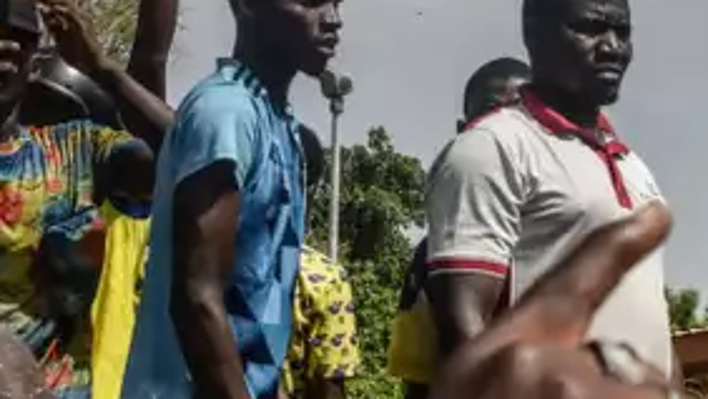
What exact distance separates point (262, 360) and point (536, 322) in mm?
3064

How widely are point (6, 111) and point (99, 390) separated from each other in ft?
1.85

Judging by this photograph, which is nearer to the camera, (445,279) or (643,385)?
(643,385)

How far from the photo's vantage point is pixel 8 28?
436cm

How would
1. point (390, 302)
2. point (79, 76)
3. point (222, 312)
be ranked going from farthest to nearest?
point (390, 302)
point (79, 76)
point (222, 312)

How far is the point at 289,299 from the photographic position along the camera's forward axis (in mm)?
4224

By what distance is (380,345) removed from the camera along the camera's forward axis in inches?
690

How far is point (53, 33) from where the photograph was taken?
5.23 metres

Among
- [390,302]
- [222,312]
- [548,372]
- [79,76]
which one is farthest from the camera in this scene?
[390,302]

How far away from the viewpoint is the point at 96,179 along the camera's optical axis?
452cm

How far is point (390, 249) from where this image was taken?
852 inches

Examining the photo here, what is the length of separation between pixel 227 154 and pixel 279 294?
1.12ft

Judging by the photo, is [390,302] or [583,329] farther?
[390,302]

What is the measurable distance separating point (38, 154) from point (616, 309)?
3.28 metres

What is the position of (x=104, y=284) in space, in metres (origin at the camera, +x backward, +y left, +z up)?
(-4.68, 0.48, -0.16)

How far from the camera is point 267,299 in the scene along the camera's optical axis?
413 cm

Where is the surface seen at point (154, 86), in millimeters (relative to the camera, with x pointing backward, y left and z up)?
(-5338, 435, 246)

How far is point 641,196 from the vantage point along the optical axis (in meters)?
4.12

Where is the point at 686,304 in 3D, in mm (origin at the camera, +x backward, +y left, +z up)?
(-28424, -3871, -1228)

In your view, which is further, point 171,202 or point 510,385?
point 171,202

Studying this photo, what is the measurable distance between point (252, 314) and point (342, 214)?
65.3 ft

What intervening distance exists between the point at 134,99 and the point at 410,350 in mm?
1047

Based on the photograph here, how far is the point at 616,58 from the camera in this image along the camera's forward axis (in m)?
4.35
